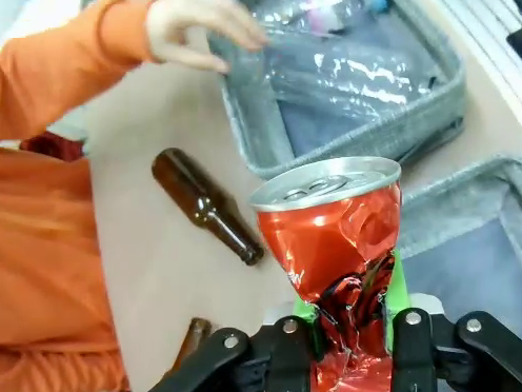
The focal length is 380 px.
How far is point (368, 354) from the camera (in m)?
0.11
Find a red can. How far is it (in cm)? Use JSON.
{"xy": [327, 214], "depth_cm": 10.6}
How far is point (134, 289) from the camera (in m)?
0.51
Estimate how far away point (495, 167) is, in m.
0.30
